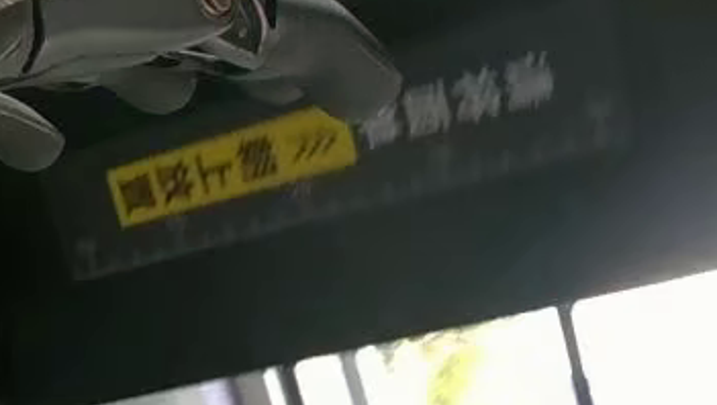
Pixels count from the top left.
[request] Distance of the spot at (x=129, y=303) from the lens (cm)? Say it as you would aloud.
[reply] Thirty-three centimetres.
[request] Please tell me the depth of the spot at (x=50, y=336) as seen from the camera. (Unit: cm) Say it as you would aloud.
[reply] Thirty-four centimetres.
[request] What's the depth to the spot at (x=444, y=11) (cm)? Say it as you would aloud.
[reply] Thirty centimetres.
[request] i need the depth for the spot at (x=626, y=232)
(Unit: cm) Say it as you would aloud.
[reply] Thirty centimetres.
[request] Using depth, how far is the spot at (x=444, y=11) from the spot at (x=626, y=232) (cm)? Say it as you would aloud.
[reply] Nine centimetres.
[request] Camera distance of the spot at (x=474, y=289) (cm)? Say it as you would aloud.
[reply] Thirty-one centimetres.
